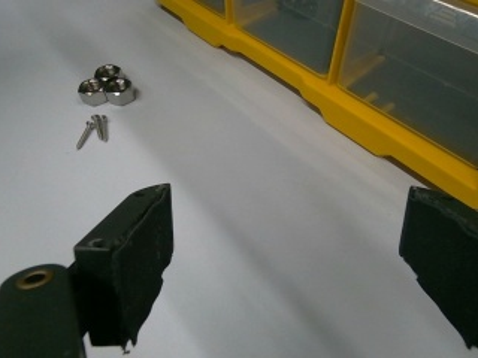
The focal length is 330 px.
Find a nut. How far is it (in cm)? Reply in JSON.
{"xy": [120, 91], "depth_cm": 25.8}
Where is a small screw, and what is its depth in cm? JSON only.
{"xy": [88, 123], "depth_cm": 25.1}
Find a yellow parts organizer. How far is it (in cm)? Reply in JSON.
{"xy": [433, 78], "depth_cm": 18.8}
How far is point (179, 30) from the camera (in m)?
0.341
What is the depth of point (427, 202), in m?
0.088
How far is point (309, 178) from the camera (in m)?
0.220
